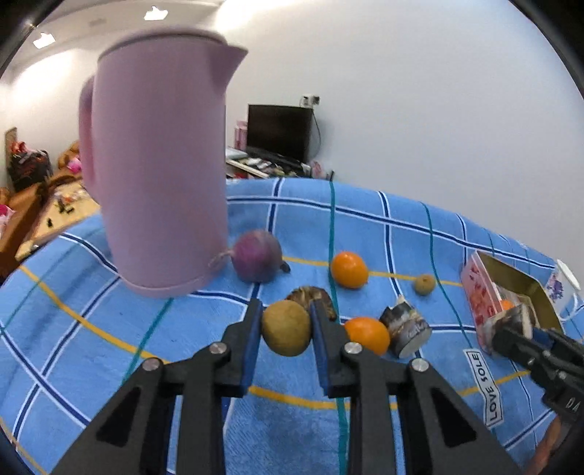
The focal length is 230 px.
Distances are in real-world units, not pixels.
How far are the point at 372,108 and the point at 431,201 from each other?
724 millimetres

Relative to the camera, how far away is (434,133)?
3.204ft

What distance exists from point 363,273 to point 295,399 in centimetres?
14.3

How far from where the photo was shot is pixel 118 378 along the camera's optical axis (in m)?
0.11

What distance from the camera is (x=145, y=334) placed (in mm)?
148

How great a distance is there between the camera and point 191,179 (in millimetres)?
153

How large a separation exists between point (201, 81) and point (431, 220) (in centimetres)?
34.6

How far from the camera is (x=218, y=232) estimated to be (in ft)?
0.65

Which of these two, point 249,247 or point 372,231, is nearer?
point 249,247

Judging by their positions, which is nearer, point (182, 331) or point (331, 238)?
point (182, 331)

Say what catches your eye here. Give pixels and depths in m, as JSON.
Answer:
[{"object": "pink kettle", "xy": [161, 164], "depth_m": 0.134}, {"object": "blue plaid cloth", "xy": [365, 227], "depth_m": 0.284}]

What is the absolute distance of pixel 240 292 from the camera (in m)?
0.21

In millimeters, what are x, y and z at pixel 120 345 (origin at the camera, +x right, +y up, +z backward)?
(-134, -78, -133)

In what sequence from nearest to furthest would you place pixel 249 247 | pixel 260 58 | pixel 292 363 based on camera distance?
1. pixel 292 363
2. pixel 249 247
3. pixel 260 58

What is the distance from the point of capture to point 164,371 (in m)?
0.07

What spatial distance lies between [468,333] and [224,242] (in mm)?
292

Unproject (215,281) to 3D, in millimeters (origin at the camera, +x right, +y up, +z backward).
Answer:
(-70, -31, -214)

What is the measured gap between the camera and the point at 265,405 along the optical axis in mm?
120
